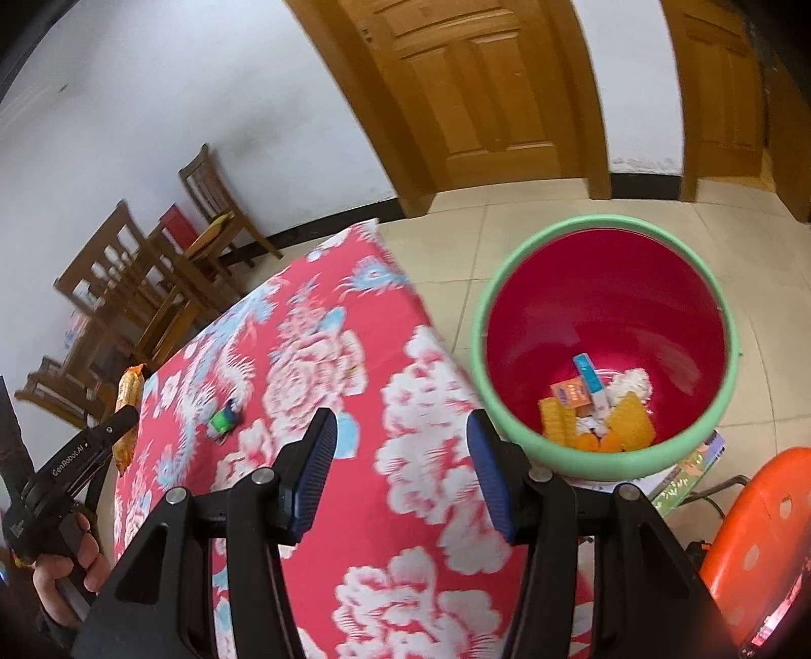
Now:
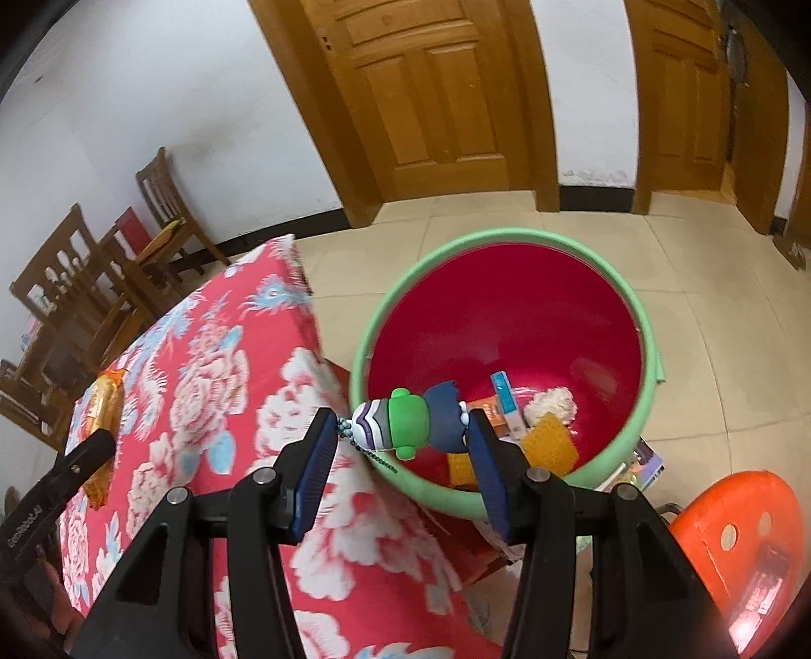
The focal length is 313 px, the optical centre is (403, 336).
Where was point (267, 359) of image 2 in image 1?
[382, 339]
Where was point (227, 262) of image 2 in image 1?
[283, 253]
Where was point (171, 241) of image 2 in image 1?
[220, 235]
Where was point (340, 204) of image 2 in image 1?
[394, 194]
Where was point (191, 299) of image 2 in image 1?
[270, 285]
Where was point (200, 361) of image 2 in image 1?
[297, 344]
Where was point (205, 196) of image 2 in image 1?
[253, 190]
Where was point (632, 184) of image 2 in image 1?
[679, 171]
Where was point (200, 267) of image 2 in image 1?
[250, 260]
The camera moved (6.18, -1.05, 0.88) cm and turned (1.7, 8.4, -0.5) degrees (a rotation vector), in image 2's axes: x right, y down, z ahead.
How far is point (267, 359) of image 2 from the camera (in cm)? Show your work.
In image 1: (382, 339)
Lens distortion: too large to triangulate
Estimated depth ≈ 24.9 cm
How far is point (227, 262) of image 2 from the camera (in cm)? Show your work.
In image 1: (283, 253)
Lens distortion: too large to triangulate
Estimated depth ≈ 173.0 cm
